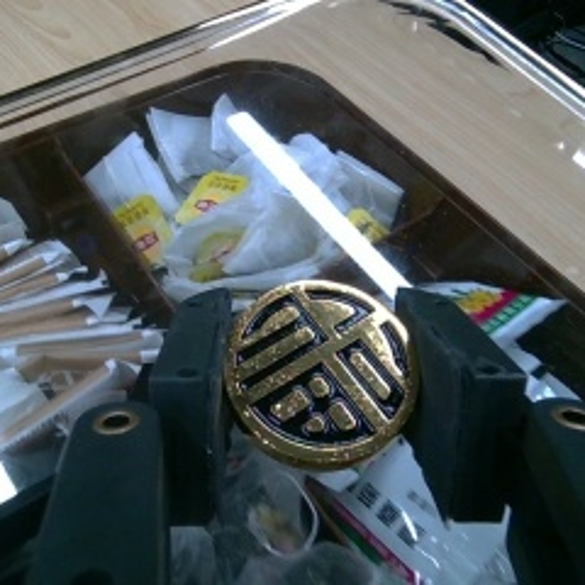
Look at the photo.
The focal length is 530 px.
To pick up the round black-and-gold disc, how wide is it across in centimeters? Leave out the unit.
3.3
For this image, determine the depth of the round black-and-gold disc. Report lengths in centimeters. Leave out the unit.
9.1
